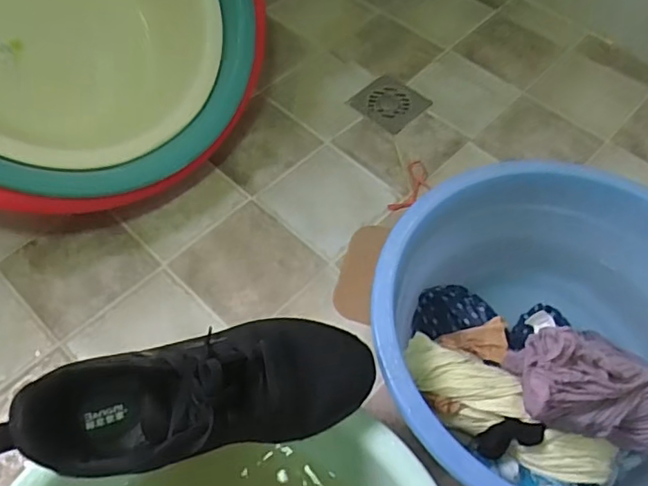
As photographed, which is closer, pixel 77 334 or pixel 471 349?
pixel 471 349

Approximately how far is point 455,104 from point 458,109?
1.4cm

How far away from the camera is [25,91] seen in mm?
783

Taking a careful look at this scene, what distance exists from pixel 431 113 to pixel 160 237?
461mm

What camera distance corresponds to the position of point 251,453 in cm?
54.1

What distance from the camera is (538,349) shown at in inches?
19.36

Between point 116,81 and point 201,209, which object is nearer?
point 201,209

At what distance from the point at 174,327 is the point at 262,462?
0.697 feet

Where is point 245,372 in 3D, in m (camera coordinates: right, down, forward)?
(-0.061, 0.100, 0.430)

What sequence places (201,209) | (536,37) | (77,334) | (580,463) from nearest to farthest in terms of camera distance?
(580,463) < (77,334) < (201,209) < (536,37)

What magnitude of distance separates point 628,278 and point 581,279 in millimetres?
48

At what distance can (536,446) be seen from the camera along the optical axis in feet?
1.659

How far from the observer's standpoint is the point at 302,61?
934 millimetres

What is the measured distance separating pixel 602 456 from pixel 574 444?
0.026 m

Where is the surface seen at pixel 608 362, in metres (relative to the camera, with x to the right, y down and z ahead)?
(0.230, 0.097, 0.450)

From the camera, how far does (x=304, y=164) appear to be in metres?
0.813

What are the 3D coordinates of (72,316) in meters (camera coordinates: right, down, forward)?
(-0.305, 0.089, 0.674)

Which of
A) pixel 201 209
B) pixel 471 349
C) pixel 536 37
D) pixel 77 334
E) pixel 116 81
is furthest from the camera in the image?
pixel 536 37

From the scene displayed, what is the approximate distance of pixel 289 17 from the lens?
97.6 centimetres

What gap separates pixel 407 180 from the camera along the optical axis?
0.800m

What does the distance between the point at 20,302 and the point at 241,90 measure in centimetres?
39.3

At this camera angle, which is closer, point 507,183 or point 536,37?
point 507,183

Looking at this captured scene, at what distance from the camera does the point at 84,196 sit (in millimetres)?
689
